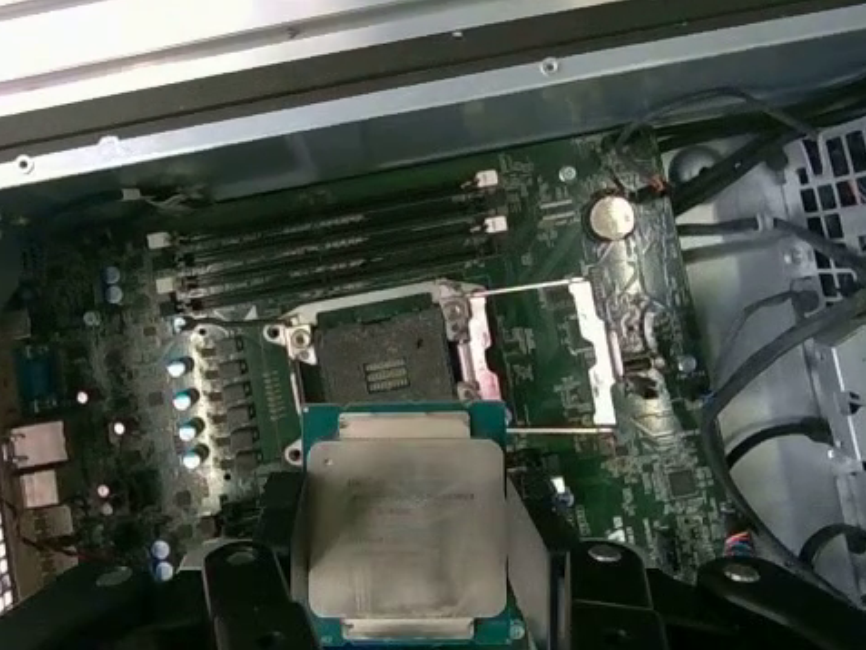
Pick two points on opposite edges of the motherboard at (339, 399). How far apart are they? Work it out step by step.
Real size ~ 28.2 cm
Edge pixels: (68, 438), (697, 348)
Size in pixels = sqrt((697 - 68)**2 + (438 - 348)**2) = 635 px
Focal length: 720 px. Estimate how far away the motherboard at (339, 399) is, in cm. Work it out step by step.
Distance = focal length * real size / size in pixels = 720 * 28.2 / 635 = 32.0 cm
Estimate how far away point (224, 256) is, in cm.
33.0
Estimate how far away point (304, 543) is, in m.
0.145
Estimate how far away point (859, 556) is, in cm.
33.1
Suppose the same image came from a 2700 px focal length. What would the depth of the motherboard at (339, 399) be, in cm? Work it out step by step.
Distance = focal length * real size / size in pixels = 2700 * 28.2 / 635 = 119.9 cm
